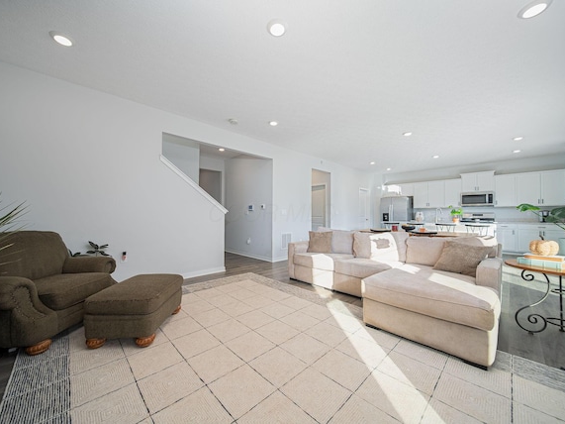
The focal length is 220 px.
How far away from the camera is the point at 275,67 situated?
8.00 ft

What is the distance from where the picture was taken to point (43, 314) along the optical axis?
1.65 metres

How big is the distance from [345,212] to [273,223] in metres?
3.43

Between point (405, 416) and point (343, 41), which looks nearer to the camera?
point (405, 416)

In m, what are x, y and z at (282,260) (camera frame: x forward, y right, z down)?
(5.36, -0.03, 1.15)

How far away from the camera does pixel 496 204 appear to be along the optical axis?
21.6 ft

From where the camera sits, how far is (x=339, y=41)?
2.08 metres

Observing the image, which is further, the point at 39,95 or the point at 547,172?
the point at 547,172

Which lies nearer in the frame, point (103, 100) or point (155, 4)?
point (155, 4)

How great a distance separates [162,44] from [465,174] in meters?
8.29

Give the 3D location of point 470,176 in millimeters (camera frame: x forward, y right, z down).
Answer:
(6988, 5576, -1049)

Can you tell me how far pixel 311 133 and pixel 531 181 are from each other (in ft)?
20.2

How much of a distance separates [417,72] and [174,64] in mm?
2681

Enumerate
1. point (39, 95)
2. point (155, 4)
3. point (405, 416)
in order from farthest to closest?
point (39, 95) → point (155, 4) → point (405, 416)

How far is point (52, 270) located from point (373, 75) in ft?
13.4

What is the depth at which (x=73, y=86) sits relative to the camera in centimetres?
270

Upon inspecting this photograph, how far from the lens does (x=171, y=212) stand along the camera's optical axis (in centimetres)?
354

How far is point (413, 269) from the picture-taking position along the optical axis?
264 centimetres

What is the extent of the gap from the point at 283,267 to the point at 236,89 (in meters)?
3.27

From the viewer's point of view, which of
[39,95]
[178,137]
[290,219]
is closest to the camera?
[39,95]

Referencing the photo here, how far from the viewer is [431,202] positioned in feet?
25.1

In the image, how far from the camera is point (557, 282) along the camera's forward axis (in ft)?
12.6

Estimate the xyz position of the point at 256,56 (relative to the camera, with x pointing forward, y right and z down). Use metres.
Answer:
(2.26, -0.27, -1.58)
